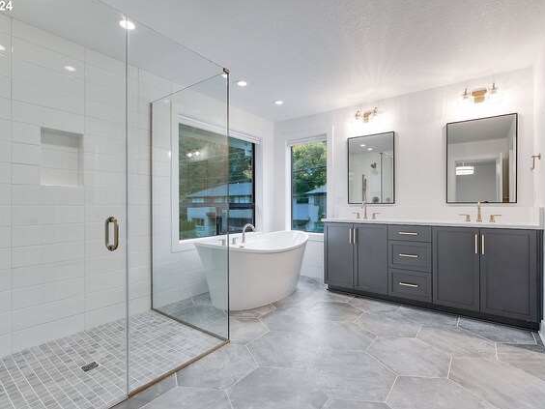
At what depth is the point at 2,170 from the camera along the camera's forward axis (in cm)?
193

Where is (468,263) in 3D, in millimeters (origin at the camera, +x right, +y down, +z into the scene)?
(1896, 571, 2660)

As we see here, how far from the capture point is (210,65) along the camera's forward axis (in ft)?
8.31

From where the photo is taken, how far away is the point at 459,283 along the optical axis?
2702mm

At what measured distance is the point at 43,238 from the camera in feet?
6.68

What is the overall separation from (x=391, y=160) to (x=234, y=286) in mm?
2510

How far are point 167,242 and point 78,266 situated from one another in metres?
0.78

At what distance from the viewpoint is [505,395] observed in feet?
5.26

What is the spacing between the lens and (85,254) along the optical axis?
219 centimetres

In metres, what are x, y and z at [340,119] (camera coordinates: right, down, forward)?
(1.00, -1.24, 4.03)

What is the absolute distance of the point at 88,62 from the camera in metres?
2.32

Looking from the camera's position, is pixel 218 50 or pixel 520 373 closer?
pixel 520 373

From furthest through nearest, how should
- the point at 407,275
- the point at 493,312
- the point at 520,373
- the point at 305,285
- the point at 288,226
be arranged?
the point at 288,226 > the point at 305,285 > the point at 407,275 > the point at 493,312 > the point at 520,373

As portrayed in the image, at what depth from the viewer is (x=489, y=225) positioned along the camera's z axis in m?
2.56

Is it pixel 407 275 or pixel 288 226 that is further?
pixel 288 226

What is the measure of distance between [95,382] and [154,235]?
4.29 feet

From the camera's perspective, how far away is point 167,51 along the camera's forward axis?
2.46 metres

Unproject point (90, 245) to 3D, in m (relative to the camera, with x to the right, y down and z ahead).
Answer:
(-1.42, 0.32, 2.20)

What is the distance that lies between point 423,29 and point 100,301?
3.39 meters

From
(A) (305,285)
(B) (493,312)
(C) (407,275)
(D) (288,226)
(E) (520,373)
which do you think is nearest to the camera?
(E) (520,373)

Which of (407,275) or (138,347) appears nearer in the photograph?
(138,347)

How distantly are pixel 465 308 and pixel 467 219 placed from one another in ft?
3.05

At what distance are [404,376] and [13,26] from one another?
359cm
